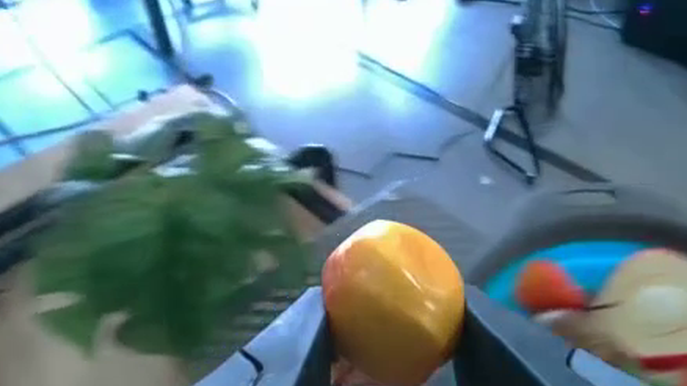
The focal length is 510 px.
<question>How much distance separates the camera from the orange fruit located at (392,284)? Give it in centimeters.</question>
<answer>Roughly 8.7 cm.</answer>
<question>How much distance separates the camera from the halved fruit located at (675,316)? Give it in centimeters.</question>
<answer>Roughly 22.7 cm.</answer>
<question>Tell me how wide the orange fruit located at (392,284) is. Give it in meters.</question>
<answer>Something like 0.028 m.</answer>
